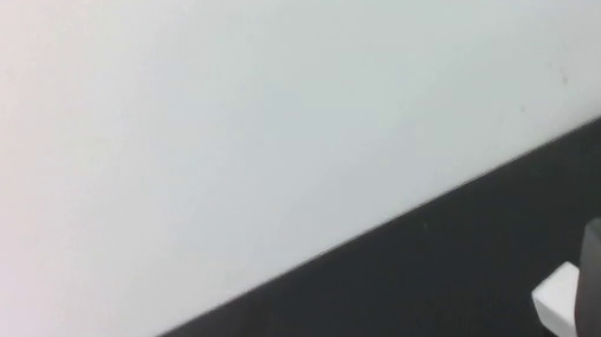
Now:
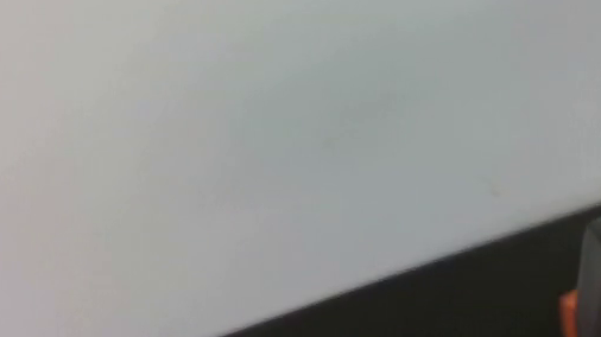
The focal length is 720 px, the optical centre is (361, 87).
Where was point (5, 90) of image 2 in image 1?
[21, 64]
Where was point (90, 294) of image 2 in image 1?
[154, 258]
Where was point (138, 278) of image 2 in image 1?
[200, 236]
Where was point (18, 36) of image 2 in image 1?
[22, 3]
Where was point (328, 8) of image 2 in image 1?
out of view
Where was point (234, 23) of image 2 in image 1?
out of view
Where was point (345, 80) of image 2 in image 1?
out of view
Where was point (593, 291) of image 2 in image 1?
on the gripper
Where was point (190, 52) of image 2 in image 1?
out of view
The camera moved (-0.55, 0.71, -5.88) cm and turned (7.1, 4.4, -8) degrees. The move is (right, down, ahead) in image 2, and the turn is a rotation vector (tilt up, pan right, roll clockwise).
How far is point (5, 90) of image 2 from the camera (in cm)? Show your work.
In image 1: (21, 64)
Lens distortion: small
Corrected for the turn = (21, 64) rotated by (-7.1, -4.4, 8) degrees = (-48, 101)
Shift in x = -48 − 5 = -53 px
Pixels from centre = -48 − 361 = -409 px
Depth = (focal length × move right − pixels from centre × move ahead) / shift = (720 × (-0.55) − (-409) × (-5.88)) / (-53) = (-396 − 2404.92) / (-53) = -2800.92 / (-53) = 52.8 cm
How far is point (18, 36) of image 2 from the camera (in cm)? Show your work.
In image 1: (22, 3)
Lens distortion: small
Corrected for the turn = (22, 3) rotated by (-7.1, -4.4, 8) degrees = (-34, 39)
Shift in x = -34 − 18 = -52 px
Pixels from centre = -34 − 361 = -395 px
Depth = (focal length × move right − pixels from centre × move ahead) / shift = (720 × (-0.55) − (-395) × (-5.88)) / (-52) = (-396 − 2322.6) / (-52) = -2718.6 / (-52) = 52.3 cm
